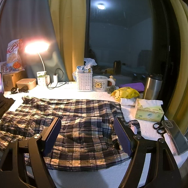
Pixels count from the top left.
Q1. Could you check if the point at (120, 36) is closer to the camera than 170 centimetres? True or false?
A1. True.

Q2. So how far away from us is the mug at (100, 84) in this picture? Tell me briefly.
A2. Around 53.2 centimetres.

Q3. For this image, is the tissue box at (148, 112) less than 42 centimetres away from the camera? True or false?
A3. True.

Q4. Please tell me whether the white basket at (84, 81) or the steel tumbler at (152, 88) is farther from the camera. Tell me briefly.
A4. Farther: the white basket

